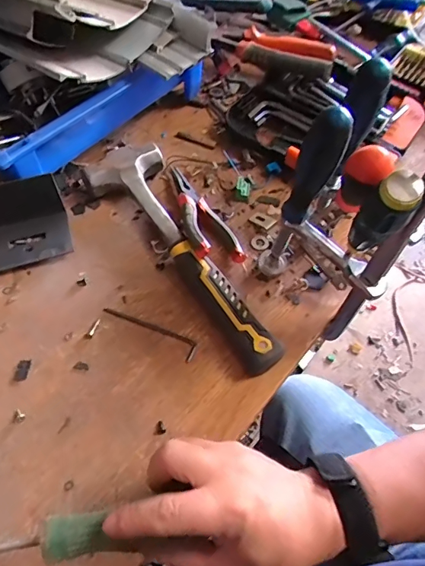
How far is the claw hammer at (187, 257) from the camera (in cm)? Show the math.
Edge pixels: (111, 150), (262, 374)
Actual size across the view ≈ 28.3 cm
Size in pixels = √((262 - 111)² + (374 - 150)²) = 270 px
Focal length ≈ 440 px
Distance = focal length × actual size / size in pixels = 440 × 28.3 / 270 = 46.1 cm
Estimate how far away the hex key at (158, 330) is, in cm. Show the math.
Edge pixels: (105, 308), (190, 361)
Actual size across the view ≈ 9.7 cm
Size in pixels = √((190 - 105)² + (361 - 308)²) = 100 px
Distance = focal length × actual size / size in pixels = 440 × 9.7 / 100 = 42.7 cm
